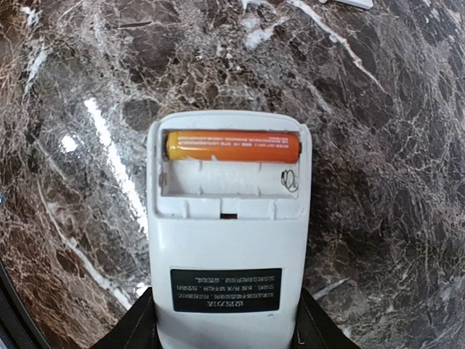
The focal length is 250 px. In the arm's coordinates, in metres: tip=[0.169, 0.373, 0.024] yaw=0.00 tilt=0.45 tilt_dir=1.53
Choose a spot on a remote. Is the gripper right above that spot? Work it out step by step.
Remote: pixel (227, 247)
Where the gripper would land: (226, 301)
Offset right in the image ≈ 0.000 m
Offset up in the image ≈ 0.029 m
Image right, in the arm's axes = (cos(yaw), sin(yaw)) = (cos(0.00), sin(0.00)) = (1.000, 0.000)
Image up, in the arm's axes = (-sin(yaw), cos(yaw)) = (0.000, 1.000)
Move = offset right × image right + offset up × image up = 0.000 × (1.000, 0.000) + 0.029 × (0.000, 1.000) = (0.000, 0.029) m
New position = tip + move = (0.169, 0.373) + (0.000, 0.029) = (0.169, 0.402) m
Distance to move = √(0.000² + 0.029²) = 0.029 m
Lined up (within 0.02 m)? 0.029 ≥ 0.02, so no
